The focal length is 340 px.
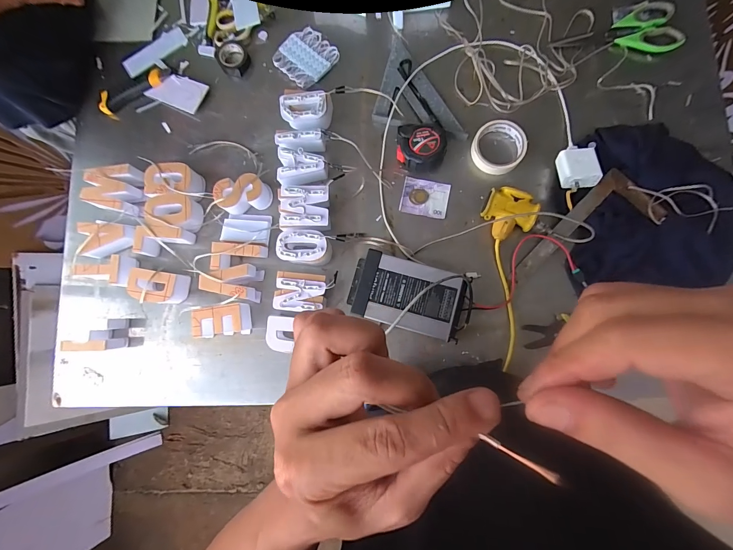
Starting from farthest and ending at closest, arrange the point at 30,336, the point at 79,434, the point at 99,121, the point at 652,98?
1. the point at 79,434
2. the point at 30,336
3. the point at 99,121
4. the point at 652,98

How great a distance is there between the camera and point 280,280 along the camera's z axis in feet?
1.828

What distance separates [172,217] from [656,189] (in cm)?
81.8

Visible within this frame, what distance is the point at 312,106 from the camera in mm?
590

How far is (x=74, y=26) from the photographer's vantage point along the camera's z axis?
710mm

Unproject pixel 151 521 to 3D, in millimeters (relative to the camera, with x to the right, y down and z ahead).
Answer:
(-888, 1019, 1388)

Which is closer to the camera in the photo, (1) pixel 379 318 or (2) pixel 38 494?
(1) pixel 379 318

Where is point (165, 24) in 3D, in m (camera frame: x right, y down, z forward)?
(-0.417, -0.520, 0.698)

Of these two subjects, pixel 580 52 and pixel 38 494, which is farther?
pixel 38 494

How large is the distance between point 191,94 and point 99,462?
1.341 meters

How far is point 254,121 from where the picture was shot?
657 millimetres

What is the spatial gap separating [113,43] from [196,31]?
18.2cm

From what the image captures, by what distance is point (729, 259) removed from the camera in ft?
1.775

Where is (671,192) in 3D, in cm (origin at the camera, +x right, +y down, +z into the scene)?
(49.4, -13.3, 54.3)

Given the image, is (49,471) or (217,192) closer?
(217,192)

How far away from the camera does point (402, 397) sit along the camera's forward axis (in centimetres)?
13.6

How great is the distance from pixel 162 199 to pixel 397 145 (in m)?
0.432

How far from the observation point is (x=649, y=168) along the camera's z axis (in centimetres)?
55.3

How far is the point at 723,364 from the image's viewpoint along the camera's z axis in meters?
0.107

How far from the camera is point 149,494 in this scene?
135.9 cm

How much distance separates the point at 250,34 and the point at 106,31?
320mm

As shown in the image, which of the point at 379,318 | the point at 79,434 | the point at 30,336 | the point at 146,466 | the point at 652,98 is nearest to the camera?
the point at 379,318

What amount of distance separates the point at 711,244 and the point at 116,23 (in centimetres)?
119.2
